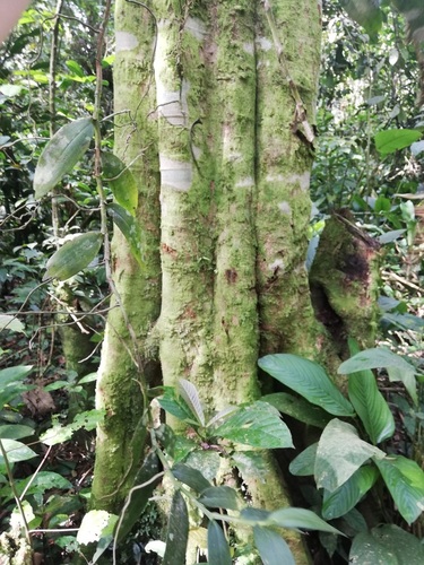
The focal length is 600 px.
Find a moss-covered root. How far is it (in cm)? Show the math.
Position in the image: (346, 281)
Endpoints: (342, 213), (346, 353)
Span in the image = √((346 - 342)² + (353 - 213)²) = 140 px
True span ≈ 27.2 cm
Distance = focal length · true span / span in the image = 600 · 27.2 / 140 = 116.6 cm
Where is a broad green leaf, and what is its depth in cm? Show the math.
Position in the image: (370, 403)
Endpoints: (349, 340), (383, 440)
Span in the image = √((383 - 349)² + (440 - 340)²) = 106 px
True span ≈ 17.9 cm
Distance = focal length · true span / span in the image = 600 · 17.9 / 106 = 101.3 cm
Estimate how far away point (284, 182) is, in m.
1.101
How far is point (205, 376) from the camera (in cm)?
108.5
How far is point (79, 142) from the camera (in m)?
0.764
